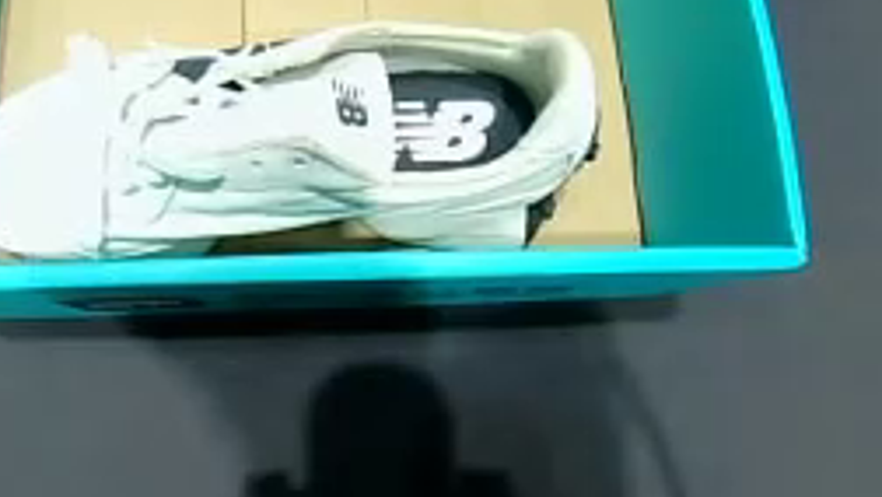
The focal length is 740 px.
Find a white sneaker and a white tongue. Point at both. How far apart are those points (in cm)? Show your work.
White sneaker: at (432, 134), depth ≈ 33.2 cm
White tongue: at (330, 110), depth ≈ 28.5 cm
Offset in the image plane ≈ 4.4 cm
Depth offset = 33.2 - 28.5 = 4.7 cm
Distance = √(offset in the image plane² + depth offset²) = √(4.4² + 4.7²) = 6.4 cm
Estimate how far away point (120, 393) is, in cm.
35.9
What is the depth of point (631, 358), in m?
0.382
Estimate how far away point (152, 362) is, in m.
0.362
